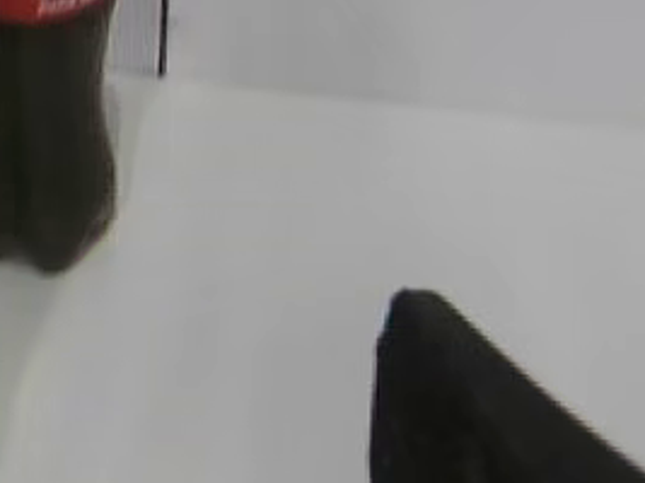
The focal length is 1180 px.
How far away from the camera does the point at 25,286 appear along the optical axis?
427 millimetres

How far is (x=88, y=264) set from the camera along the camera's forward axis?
1.443ft

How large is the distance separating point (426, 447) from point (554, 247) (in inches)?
15.08

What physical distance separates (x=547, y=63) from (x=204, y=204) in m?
0.176

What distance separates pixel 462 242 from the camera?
478 millimetres

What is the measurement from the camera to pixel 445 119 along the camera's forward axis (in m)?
0.552

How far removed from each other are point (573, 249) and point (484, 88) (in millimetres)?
111

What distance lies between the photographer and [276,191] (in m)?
0.492

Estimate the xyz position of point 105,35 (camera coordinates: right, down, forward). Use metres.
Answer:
(-0.078, -0.074, 0.418)

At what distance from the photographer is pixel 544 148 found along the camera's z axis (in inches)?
21.16

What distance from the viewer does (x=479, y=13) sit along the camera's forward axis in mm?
537

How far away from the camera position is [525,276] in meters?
0.463

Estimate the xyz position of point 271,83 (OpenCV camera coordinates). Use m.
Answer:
(-0.024, -0.076, 0.570)

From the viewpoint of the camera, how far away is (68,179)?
17.02 inches

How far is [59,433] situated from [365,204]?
18.1cm

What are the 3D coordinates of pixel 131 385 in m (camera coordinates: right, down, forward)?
(-0.061, 0.046, 0.380)

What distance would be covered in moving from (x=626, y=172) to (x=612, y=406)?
0.155 metres

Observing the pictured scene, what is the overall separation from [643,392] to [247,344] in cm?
12.8
